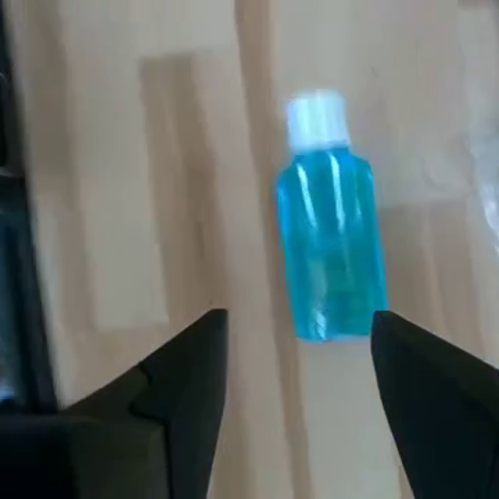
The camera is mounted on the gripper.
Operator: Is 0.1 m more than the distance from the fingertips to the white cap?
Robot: Yes.
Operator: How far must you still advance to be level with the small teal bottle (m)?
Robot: 0.059
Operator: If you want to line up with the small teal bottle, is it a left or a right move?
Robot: right
